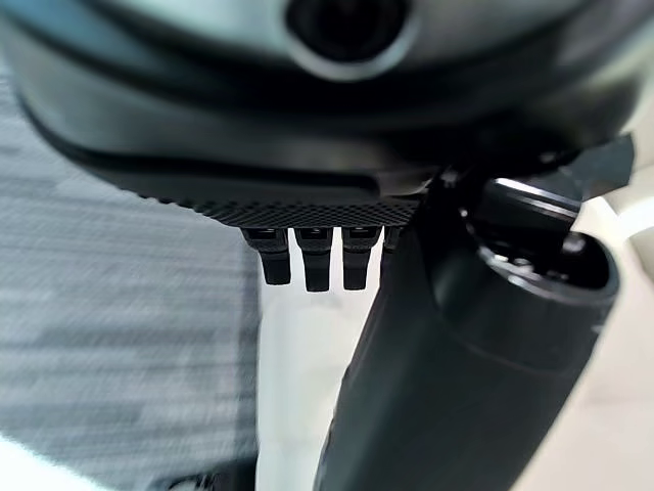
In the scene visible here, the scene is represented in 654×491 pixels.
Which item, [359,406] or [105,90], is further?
[359,406]

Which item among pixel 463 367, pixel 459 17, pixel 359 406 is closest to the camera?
pixel 459 17

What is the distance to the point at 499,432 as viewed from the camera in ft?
0.211

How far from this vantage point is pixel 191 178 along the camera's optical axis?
65 millimetres

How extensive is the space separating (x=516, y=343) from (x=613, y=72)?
0.045 m

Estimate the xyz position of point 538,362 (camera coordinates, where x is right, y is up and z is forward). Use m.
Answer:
(0.035, -0.019, 0.056)

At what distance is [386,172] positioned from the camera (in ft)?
0.200

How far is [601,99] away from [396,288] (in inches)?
1.90

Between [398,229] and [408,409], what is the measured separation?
0.220 feet

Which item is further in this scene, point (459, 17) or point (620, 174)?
point (620, 174)

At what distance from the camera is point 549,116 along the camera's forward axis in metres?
0.049

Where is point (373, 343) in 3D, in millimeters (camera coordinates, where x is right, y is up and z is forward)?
(8, -22, 79)

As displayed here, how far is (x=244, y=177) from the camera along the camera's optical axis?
6.4 cm

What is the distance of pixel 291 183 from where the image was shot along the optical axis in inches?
2.57

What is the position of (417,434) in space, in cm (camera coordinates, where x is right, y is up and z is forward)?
(1.7, -4.0, 7.1)

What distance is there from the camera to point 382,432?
0.251 feet

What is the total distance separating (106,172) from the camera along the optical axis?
0.063 metres

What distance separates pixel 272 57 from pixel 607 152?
64mm

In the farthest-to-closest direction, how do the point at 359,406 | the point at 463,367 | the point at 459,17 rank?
1. the point at 359,406
2. the point at 463,367
3. the point at 459,17

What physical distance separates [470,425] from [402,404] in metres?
0.014

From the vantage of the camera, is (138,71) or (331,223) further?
(331,223)

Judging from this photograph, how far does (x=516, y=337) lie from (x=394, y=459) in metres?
0.047

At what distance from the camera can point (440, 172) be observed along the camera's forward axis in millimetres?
61
